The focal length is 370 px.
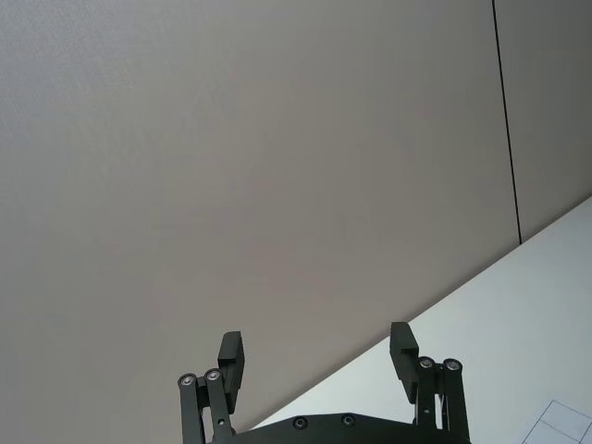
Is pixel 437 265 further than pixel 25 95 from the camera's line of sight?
Yes

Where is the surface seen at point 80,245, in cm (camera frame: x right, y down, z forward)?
(-15.7, 1.6, 26.5)

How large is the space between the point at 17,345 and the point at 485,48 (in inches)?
23.23

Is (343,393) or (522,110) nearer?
(343,393)

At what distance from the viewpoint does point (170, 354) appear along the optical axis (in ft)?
1.034

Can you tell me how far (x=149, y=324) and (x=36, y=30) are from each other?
8.86 inches

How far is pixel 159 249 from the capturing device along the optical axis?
296 mm

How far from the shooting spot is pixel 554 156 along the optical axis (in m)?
0.595

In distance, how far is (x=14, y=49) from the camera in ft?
0.749

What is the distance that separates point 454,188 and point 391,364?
0.858ft

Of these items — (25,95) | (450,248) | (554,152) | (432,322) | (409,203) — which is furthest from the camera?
(554,152)

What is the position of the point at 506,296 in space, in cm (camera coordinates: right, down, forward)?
(23.5, 8.1, 40.2)

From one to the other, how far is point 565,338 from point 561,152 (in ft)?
1.311

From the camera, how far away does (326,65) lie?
347 mm

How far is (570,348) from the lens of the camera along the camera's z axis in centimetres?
32.6

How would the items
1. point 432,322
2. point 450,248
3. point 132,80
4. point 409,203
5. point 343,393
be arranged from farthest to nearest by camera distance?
point 450,248, point 409,203, point 432,322, point 343,393, point 132,80

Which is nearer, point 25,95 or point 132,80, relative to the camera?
point 25,95

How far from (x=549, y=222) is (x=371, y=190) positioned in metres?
0.417

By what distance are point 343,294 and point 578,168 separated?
540mm

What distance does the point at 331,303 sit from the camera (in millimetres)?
403

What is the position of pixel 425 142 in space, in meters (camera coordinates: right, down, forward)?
(0.160, -0.099, 0.443)

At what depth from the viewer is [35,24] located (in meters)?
0.234

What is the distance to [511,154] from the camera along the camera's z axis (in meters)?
0.538
